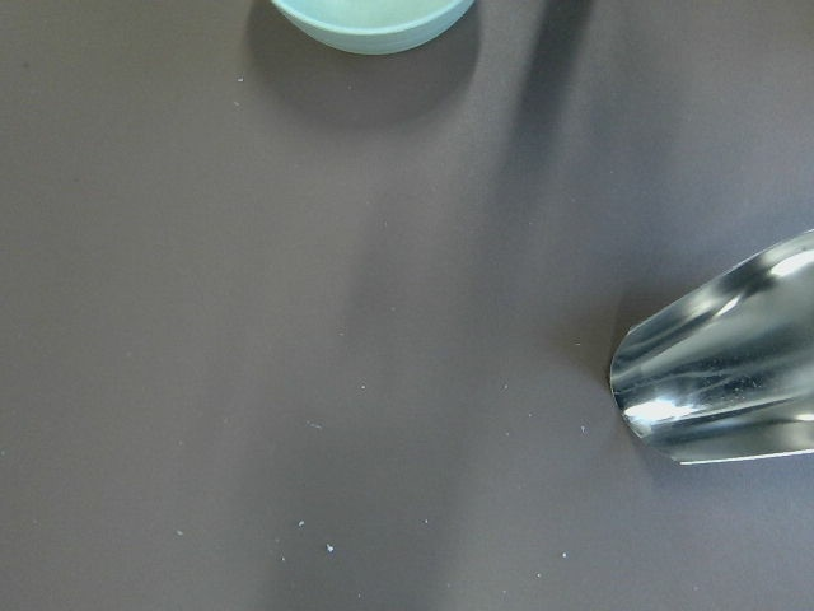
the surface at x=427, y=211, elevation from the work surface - 0.0 centimeters
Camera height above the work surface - 31.3 centimeters
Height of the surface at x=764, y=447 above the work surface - 2.0 centimeters
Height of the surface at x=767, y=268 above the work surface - 2.9 centimeters
